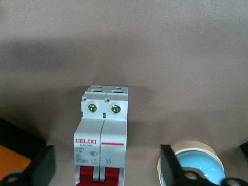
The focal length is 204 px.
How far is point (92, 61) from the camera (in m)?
0.186
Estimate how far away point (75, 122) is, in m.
0.203
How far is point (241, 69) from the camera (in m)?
0.181
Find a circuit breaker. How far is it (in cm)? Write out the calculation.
Position in the image: (102, 139)
Edge pixels: (73, 139), (127, 142)
Size in the image = √((127 - 73)² + (142 - 139)²) = 54 px
True size ≈ 3.6 cm
Depth = focal length × true size / size in the image = 204 × 3.6 / 54 = 13.6 cm
